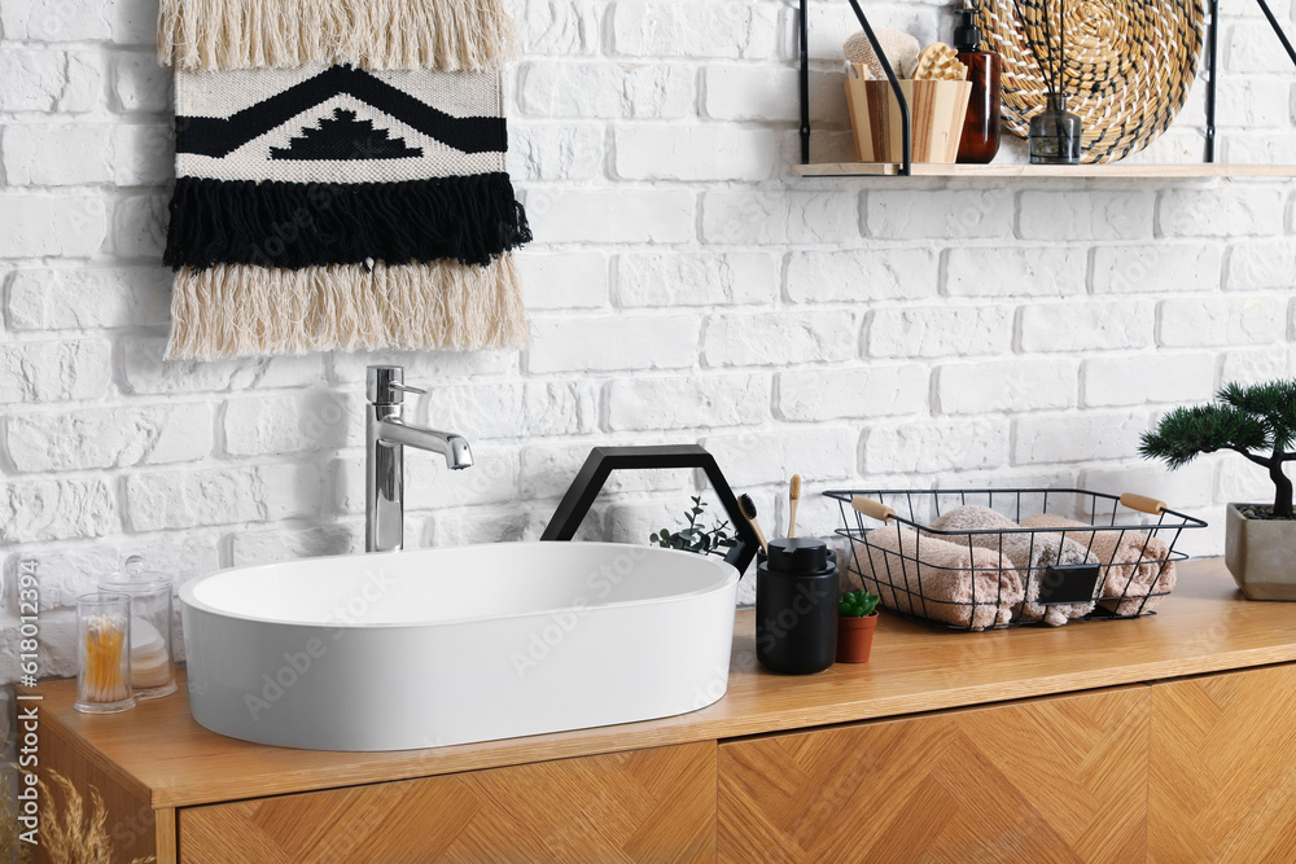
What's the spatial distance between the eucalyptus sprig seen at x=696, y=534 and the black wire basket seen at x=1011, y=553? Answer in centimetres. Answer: roughly 34.0 centimetres
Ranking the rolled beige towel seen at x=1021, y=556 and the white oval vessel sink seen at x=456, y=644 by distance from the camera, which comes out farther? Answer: the rolled beige towel
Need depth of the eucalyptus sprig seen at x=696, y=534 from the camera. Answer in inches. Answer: roughly 86.6 inches
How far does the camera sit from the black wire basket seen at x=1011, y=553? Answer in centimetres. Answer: roughly 216.7 centimetres
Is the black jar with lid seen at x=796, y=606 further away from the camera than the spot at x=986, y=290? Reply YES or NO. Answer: NO
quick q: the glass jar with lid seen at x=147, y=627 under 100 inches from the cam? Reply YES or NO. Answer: YES
